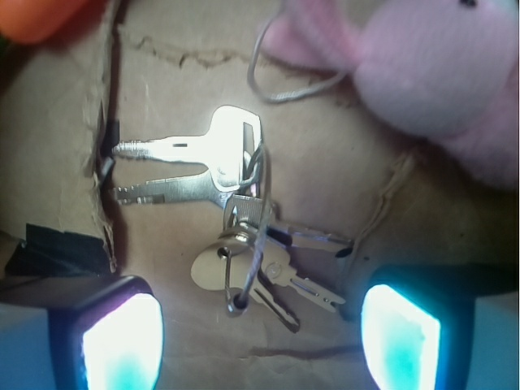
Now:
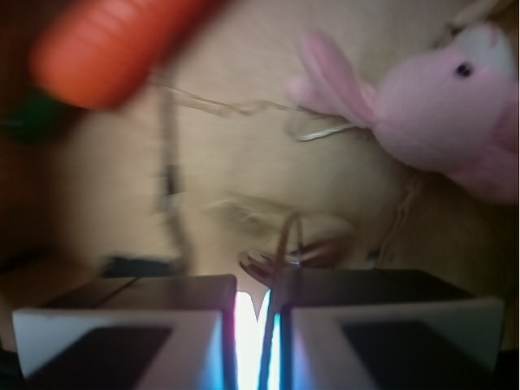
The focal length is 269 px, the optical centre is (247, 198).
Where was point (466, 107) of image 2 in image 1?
[476, 39]
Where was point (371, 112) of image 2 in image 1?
[354, 46]
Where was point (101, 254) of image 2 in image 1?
[26, 227]
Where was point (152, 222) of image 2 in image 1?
[84, 187]
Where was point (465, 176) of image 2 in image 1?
[470, 141]
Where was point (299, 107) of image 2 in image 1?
[271, 60]
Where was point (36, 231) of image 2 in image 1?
out of view
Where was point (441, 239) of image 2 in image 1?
[427, 238]
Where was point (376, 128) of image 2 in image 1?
[358, 70]
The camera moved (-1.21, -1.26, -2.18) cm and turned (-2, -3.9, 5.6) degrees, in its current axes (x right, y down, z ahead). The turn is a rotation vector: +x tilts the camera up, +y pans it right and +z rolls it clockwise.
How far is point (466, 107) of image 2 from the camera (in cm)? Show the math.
Match in image 1: (476, 39)
Lens distortion: too large to triangulate
Depth by eye ≈ 6.2 cm
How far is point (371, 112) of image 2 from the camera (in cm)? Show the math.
Match in image 1: (354, 46)
Lens distortion: too large to triangulate
Depth by eye ≈ 7.5 cm
